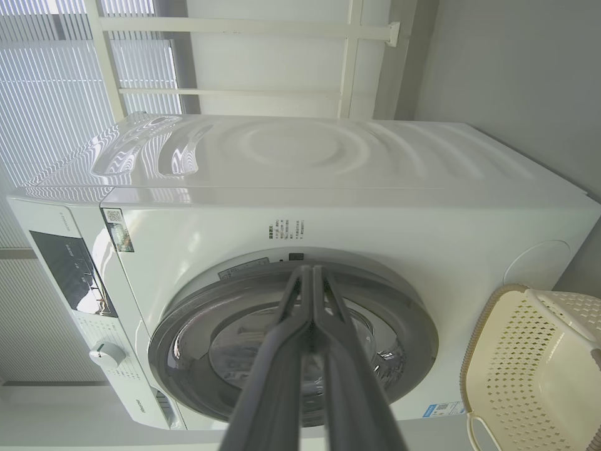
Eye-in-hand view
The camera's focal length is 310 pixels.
| camera-to-white railing at [248, 28] distance | 44.4in |
| point [248, 77]/point [395, 341] farther from lens | point [248, 77] |
| point-to-point distance the white railing at [248, 28]–the machine at [311, 187] | 37.6in |
| lens-to-machine at [311, 187] distance | 17.5in |
| est. distance point [555, 290] to point [248, 77] | 46.6in |
| point [279, 17] distance from viewpoint | 45.2in |
| deeper of point [555, 290] and point [372, 127] | point [372, 127] |
| distance between point [374, 179] and point [372, 127] | 14.3in |
